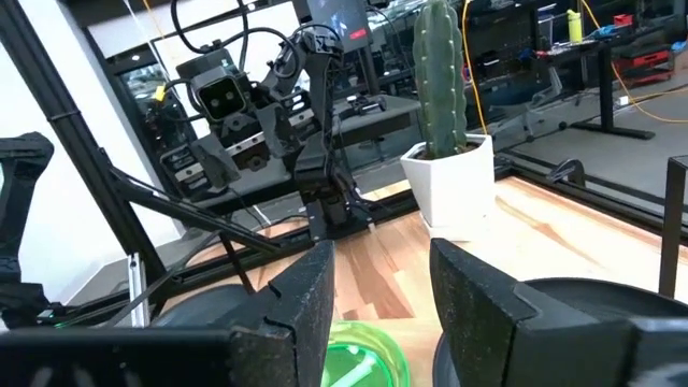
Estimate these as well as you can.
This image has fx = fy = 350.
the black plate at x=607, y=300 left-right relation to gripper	right
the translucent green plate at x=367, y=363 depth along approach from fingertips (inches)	6.0
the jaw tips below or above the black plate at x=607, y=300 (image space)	above
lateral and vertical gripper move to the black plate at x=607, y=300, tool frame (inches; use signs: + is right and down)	(8.0, 5.1)
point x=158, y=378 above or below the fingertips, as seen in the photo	below
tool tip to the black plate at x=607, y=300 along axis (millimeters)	141
